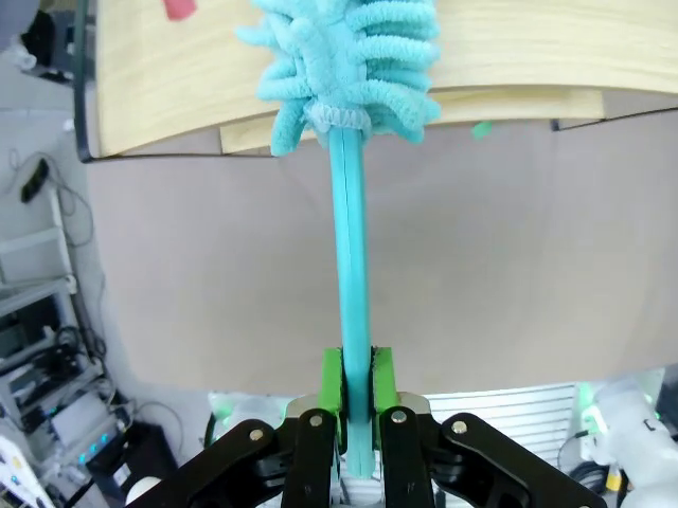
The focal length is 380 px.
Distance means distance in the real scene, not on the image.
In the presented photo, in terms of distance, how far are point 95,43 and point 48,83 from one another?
7.277ft

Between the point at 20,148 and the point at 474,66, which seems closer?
the point at 474,66

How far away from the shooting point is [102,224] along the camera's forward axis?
628 millimetres

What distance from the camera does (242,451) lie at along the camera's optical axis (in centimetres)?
9.3

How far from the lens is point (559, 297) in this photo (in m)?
0.511

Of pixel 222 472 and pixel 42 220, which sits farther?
pixel 42 220

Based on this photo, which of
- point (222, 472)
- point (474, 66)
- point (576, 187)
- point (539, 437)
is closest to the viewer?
point (222, 472)

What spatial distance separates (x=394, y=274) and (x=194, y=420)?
176.1 cm

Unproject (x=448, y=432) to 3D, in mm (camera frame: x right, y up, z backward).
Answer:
(29, -47, -97)

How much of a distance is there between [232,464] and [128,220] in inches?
25.51

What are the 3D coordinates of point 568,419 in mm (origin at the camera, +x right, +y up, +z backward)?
(494, -351, -704)

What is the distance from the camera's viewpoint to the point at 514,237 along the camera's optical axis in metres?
0.504

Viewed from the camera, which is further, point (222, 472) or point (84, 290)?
point (84, 290)

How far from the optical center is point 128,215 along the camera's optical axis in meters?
0.610

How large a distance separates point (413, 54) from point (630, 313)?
0.591 m

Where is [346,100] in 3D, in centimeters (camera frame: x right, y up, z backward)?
(0.1, 5.4, -12.2)

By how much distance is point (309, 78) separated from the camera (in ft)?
0.395

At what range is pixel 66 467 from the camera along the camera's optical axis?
4.867ft

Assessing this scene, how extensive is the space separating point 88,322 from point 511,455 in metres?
2.341

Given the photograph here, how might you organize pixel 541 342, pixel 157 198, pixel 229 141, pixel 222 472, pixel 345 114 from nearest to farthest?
pixel 222 472, pixel 345 114, pixel 229 141, pixel 541 342, pixel 157 198

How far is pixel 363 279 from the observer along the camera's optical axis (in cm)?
13.4

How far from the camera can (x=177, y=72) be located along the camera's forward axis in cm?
19.0

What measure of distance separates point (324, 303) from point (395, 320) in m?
0.110
